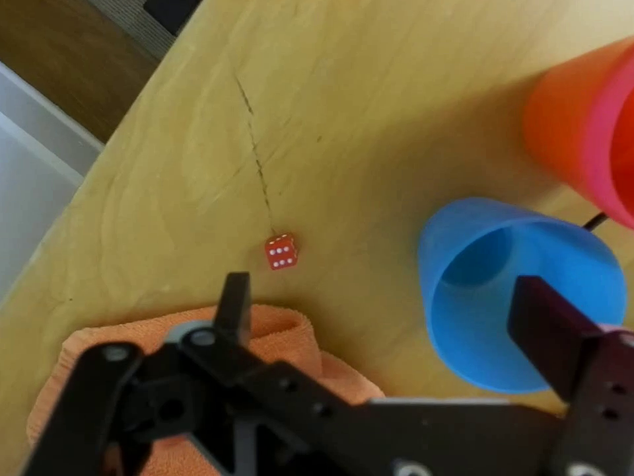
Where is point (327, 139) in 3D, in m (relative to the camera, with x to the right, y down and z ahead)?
(0.006, -0.053, 0.263)

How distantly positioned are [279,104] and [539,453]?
0.697 ft

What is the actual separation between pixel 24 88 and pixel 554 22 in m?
1.10

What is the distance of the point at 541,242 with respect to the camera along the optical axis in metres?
0.25

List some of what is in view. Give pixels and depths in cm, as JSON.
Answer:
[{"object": "red die", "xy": [281, 252], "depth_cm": 26.7}, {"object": "orange cup", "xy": [555, 125], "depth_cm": 20.7}, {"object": "pink cup", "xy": [597, 145], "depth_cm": 16.8}, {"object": "blue cup", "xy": [480, 301], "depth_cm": 27.2}]

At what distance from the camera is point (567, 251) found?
229 mm

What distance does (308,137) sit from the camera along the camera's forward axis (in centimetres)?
26.3

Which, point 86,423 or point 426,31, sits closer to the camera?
point 86,423

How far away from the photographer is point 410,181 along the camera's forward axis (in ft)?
0.88

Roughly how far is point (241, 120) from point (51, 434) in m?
0.20

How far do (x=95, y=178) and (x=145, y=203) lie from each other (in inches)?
1.25

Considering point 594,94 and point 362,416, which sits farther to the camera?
point 594,94

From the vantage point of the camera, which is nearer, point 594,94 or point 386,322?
point 594,94

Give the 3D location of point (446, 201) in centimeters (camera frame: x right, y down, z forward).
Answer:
(7.1, -2.0, 27.2)

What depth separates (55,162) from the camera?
2.952 ft

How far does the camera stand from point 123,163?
269mm

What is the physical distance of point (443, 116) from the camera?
258 mm

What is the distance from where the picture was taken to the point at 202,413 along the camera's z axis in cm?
11.5
